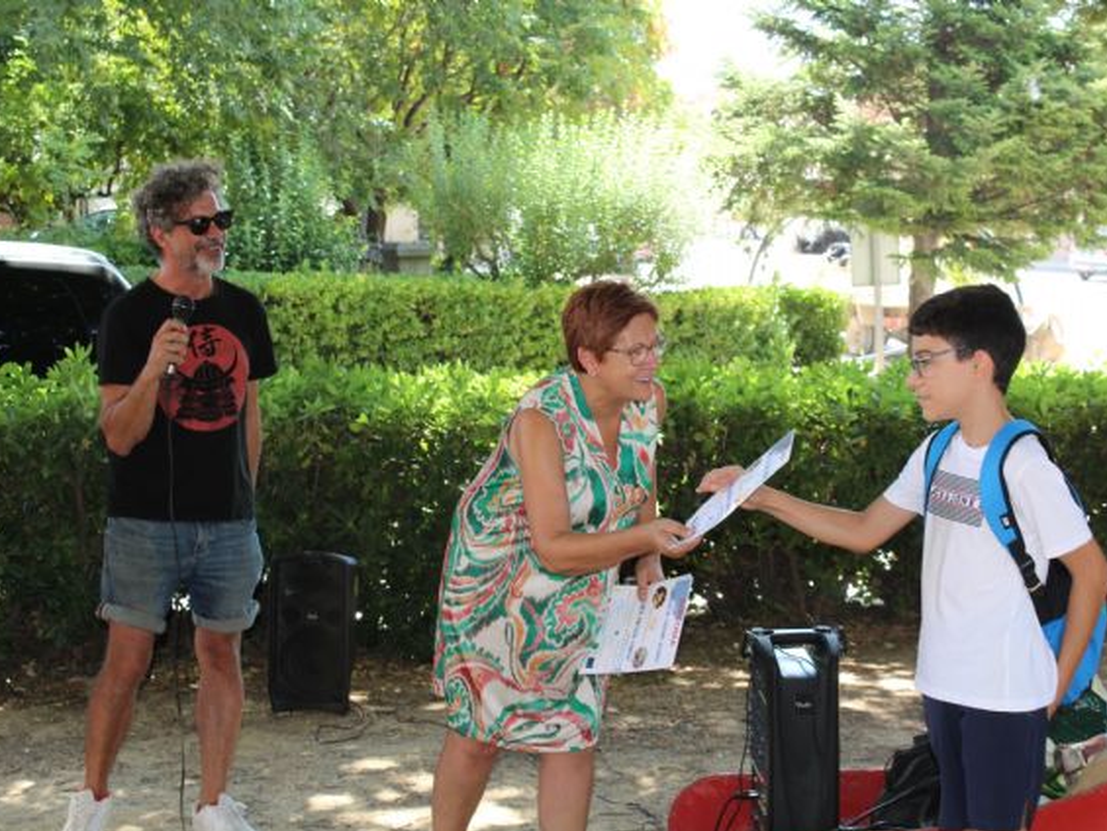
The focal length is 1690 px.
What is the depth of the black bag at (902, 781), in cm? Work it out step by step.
Edge pixels: (916, 735), (916, 828)
Real size ~ 23.7 cm
Apparent size = 828 - 735 = 93 px
Distance = focal length * real size / apparent size = 1690 * 23.7 / 93 = 430.7 cm
